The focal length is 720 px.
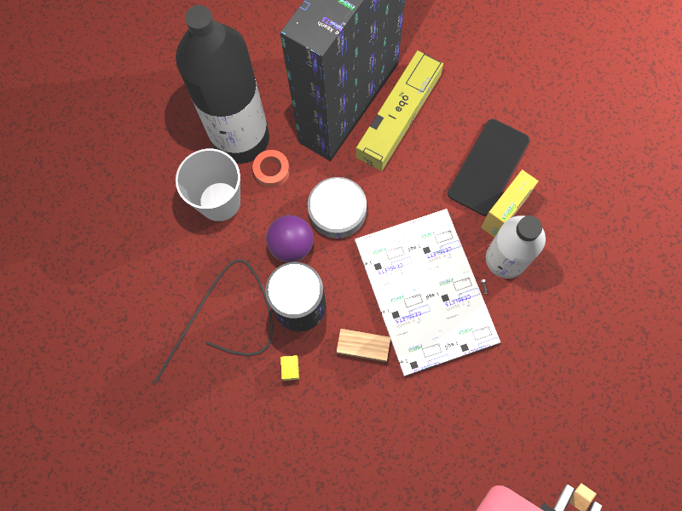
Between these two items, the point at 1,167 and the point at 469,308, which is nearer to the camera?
the point at 469,308

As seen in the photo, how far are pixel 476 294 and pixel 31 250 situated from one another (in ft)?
2.131

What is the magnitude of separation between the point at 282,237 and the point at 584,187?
454 millimetres

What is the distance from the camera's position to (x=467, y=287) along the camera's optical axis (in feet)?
3.359

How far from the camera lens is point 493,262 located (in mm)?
1010

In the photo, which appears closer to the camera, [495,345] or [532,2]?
[495,345]

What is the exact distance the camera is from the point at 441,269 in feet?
3.385

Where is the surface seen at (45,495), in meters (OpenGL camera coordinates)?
(-0.394, -0.320, -0.966)

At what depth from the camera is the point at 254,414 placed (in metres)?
0.990

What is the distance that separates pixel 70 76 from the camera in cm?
113.7

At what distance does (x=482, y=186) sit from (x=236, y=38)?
1.376 ft

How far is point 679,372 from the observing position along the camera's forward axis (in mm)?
995

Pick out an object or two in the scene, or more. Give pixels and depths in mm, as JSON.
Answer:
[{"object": "bottle", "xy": [222, 85], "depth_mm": 869}, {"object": "can", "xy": [296, 296], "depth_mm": 921}, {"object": "book", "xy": [426, 292], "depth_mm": 1023}]

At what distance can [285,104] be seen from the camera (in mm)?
1117

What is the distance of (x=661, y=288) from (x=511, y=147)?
0.294 meters

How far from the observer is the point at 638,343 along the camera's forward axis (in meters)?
1.007

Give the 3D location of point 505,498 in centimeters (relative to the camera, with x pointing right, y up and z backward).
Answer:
(14.9, -22.1, -65.6)
